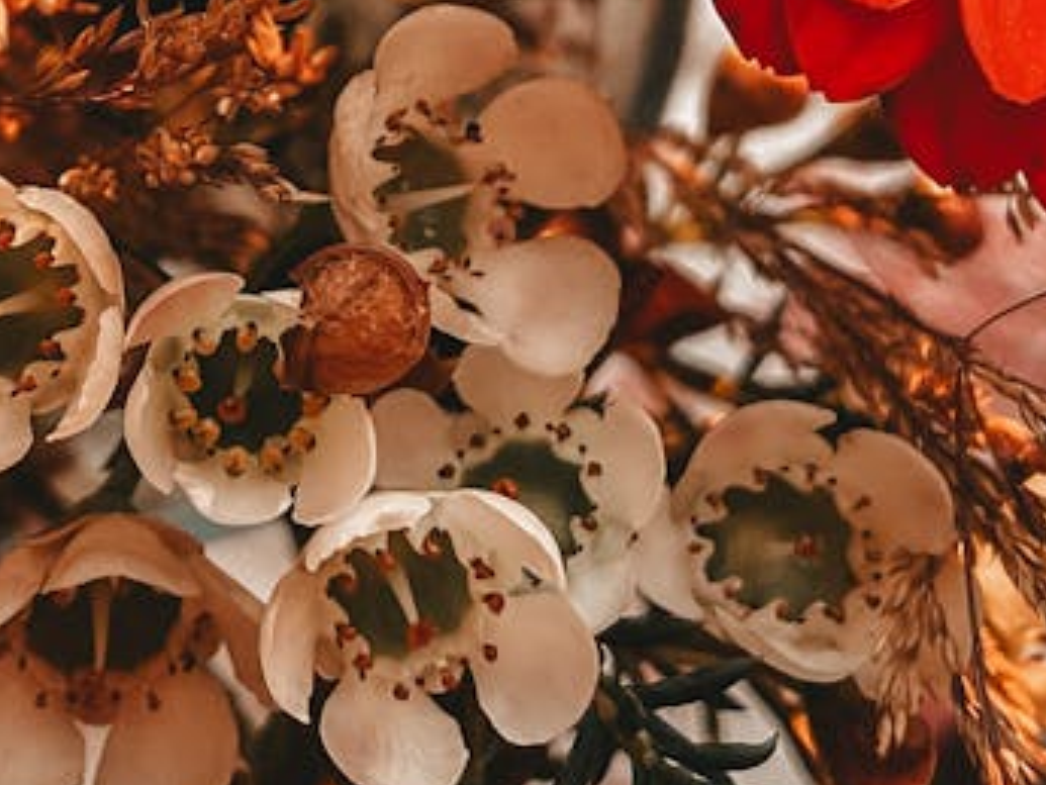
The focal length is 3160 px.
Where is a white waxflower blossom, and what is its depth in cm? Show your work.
Position in the image: (480, 183)
Opposite edges: (395, 25), (580, 365)
Size in the image = √((580 - 395)² + (365 - 25)²) = 387 px
True size ≈ 1.7 cm
Distance = focal length × true size / size in the image = 3160 × 1.7 / 387 = 13.9 cm
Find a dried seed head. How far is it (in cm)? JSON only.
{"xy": [356, 319], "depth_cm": 12.2}
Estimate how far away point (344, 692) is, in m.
0.133
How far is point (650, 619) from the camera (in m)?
0.142
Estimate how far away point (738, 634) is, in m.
0.141
